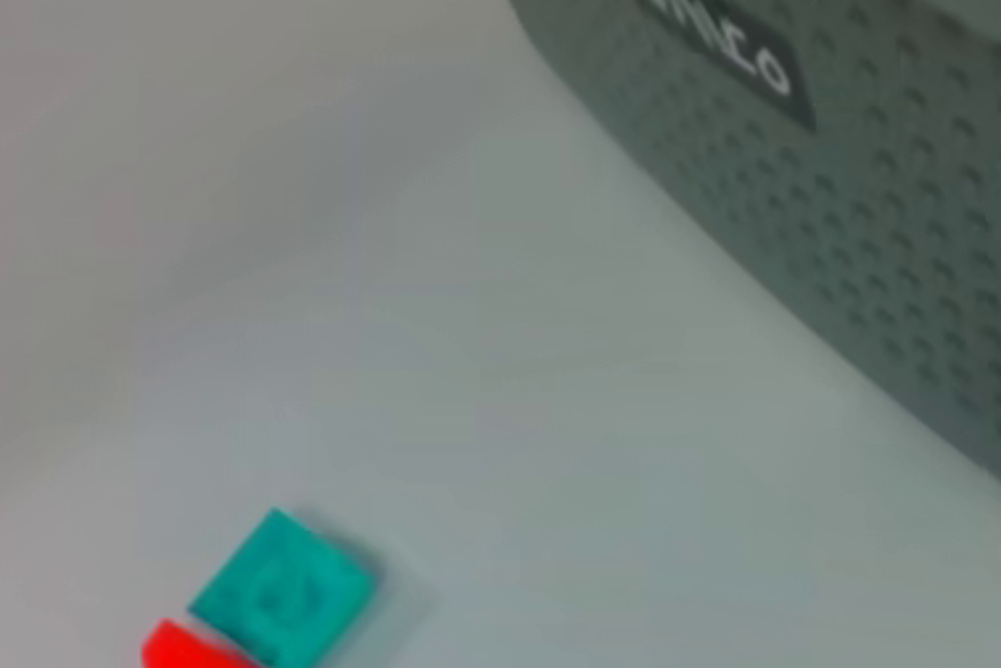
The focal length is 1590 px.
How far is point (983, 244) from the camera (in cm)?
25.8
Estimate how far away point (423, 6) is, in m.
0.470
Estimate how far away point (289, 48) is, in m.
0.479
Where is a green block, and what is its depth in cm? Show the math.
Position in the image: (289, 595)
Edge pixels: (244, 651), (327, 541)
Span in the image = sqrt((327 - 244)^2 + (651 - 541)^2) = 138 px
Physical span ≈ 3.1 cm
Depth = focal length * physical span / span in the image = 1590 * 3.1 / 138 = 35.7 cm
